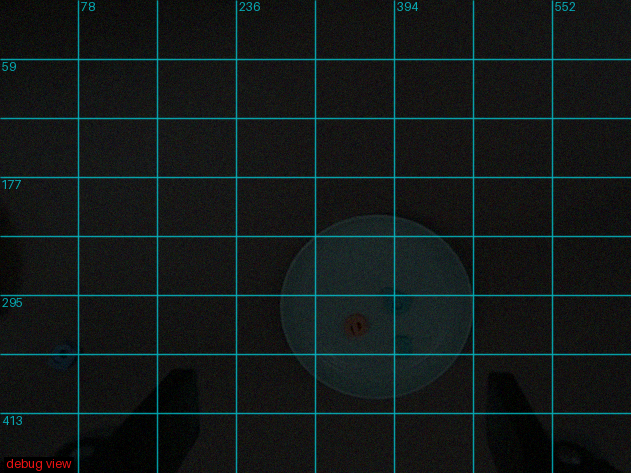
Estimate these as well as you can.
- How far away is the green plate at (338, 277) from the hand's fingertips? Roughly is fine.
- 36cm.
